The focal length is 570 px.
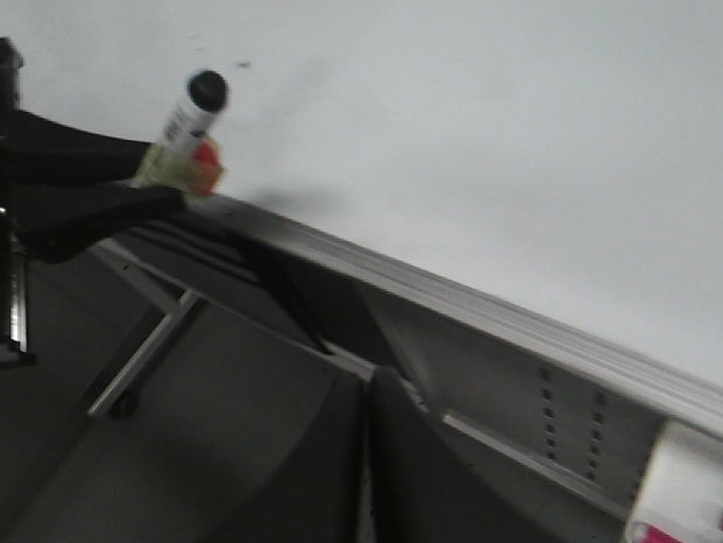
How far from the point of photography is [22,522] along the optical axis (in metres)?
1.306

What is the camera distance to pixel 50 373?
122.6 cm

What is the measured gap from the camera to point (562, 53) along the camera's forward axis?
22.7 cm

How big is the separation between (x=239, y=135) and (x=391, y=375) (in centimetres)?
25.6

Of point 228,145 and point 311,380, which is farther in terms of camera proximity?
point 311,380

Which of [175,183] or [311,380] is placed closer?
[175,183]

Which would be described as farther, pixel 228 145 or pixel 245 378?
pixel 245 378

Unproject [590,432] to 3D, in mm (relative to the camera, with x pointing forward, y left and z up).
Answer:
(460, -184, -129)

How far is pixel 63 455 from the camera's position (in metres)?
1.331

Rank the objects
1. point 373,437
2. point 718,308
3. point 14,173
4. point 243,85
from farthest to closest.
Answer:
point 243,85, point 14,173, point 718,308, point 373,437

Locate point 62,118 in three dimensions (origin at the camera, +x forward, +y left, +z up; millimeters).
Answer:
(435, 226, 116)

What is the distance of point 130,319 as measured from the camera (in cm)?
132.2

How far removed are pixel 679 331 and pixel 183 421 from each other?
1.238 meters

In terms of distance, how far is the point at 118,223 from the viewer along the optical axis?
26.6cm

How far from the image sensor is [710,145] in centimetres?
21.1

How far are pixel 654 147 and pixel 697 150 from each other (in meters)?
0.015

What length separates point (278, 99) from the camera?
1.021 feet

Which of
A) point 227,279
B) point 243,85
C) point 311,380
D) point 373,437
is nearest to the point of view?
point 373,437

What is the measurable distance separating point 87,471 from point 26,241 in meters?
1.254

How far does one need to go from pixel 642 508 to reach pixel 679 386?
0.064m

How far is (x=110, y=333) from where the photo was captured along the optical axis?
128.8 cm

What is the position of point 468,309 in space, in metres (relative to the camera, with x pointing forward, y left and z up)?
(0.268, -0.050, -0.018)

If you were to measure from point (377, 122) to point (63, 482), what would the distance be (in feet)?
4.470
